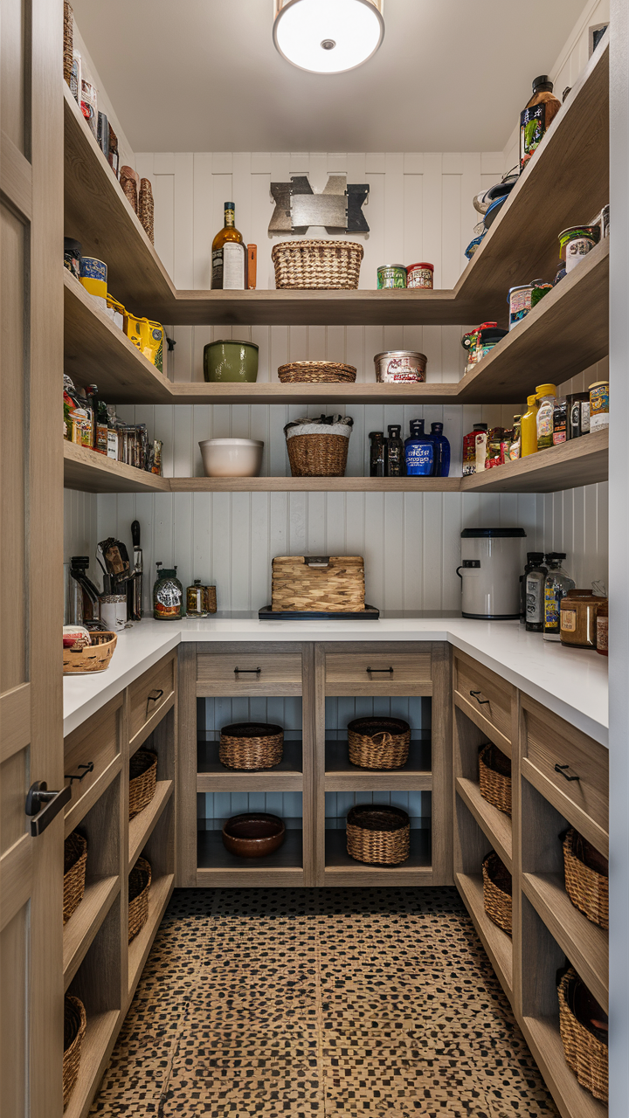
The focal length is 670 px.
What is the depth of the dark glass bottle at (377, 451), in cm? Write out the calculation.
Endpoints: (376, 431), (377, 477)
Actual size ≈ 18.6 cm
Size in the image = √((377 - 376)² + (477 - 431)²) = 46 px
Depth = focal length × actual size / size in the image = 670 × 18.6 / 46 = 270.9 cm
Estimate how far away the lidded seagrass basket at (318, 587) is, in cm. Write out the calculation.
Endpoints: (271, 583), (364, 583)
Actual size ≈ 36.7 cm
Size in the image = 364 - 271 = 93 px
Depth = focal length × actual size / size in the image = 670 × 36.7 / 93 = 264.4 cm
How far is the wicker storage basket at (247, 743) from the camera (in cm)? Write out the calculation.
Endpoints: (219, 746), (283, 746)
Actual size ≈ 22.2 cm
Size in the image = 283 - 219 = 64 px
Depth = focal length × actual size / size in the image = 670 × 22.2 / 64 = 232.4 cm
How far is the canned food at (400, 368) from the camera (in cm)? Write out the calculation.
Endpoints: (374, 362), (427, 361)
Actual size ≈ 20.9 cm
Size in the image = √((427 - 374)² + (362 - 361)²) = 53 px
Depth = focal length × actual size / size in the image = 670 × 20.9 / 53 = 264.2 cm
